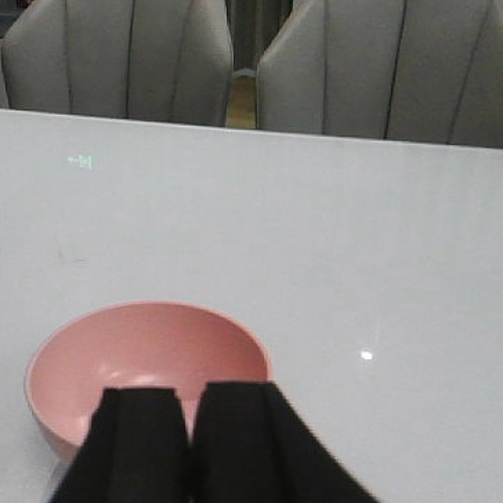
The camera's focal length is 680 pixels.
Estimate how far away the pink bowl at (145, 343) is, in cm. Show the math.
Real size ≈ 13.5 cm
Edge pixels: (28, 397), (258, 342)
Size in pixels = √((258 - 28)² + (397 - 342)²) = 236 px
Depth = focal length × real size / size in pixels = 680 × 13.5 / 236 = 38.9 cm
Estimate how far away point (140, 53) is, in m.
1.396
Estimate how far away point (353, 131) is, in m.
1.278
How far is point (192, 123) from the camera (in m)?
1.328
